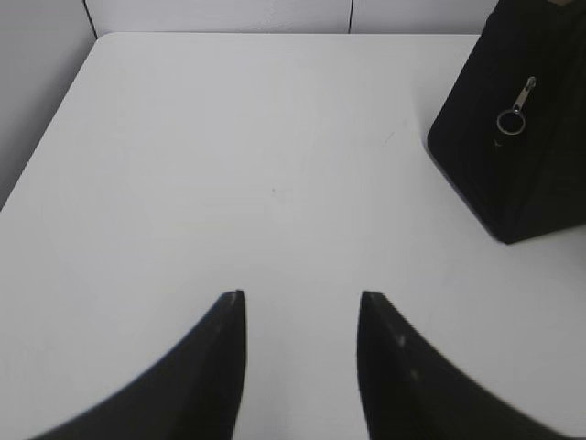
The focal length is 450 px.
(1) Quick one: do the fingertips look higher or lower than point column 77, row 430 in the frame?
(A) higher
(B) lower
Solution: (A) higher
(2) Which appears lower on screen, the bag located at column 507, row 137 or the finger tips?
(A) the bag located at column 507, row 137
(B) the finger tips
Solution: (B) the finger tips
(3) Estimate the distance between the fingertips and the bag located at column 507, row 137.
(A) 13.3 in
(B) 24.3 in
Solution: (A) 13.3 in
